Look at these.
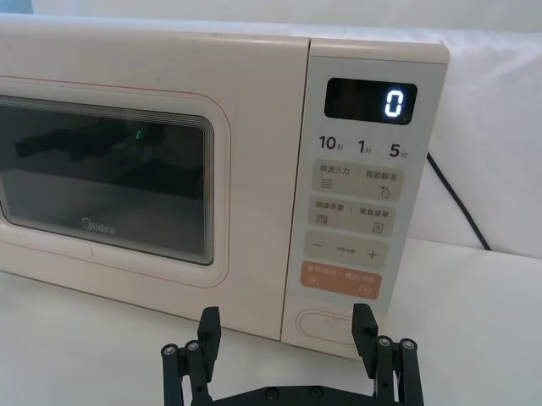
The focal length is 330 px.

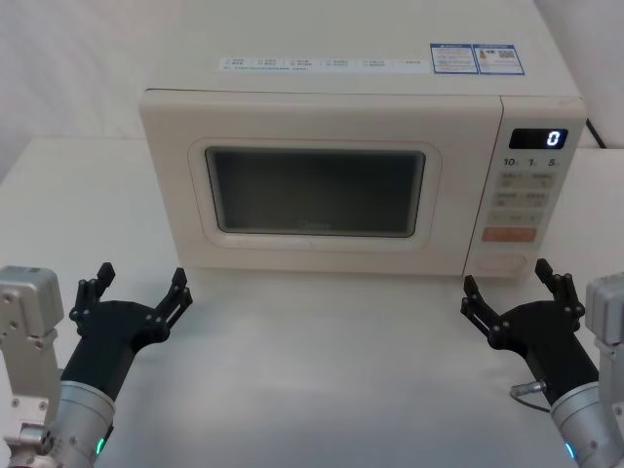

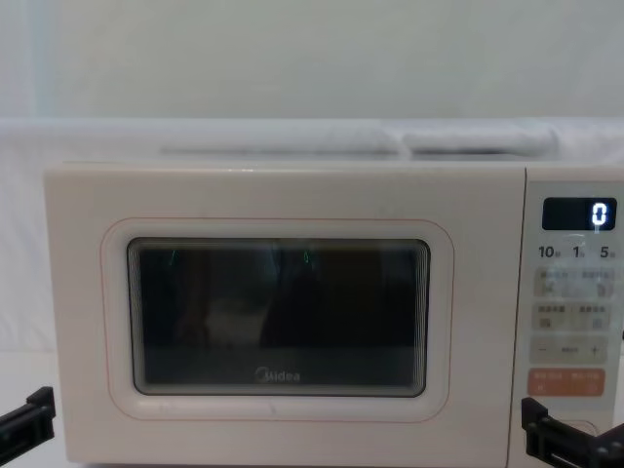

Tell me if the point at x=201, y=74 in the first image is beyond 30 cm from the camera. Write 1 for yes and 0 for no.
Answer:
0
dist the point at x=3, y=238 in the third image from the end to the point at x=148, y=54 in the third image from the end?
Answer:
about 26.2 cm
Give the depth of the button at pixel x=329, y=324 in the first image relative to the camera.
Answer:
about 27.1 cm
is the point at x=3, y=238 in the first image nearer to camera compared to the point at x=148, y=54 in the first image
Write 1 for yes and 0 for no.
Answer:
0
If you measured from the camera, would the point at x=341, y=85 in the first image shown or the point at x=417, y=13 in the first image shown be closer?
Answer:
the point at x=341, y=85 in the first image shown
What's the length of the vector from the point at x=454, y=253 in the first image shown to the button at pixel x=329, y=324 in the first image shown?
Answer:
about 32.3 cm
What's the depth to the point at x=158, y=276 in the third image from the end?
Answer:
about 30.1 cm
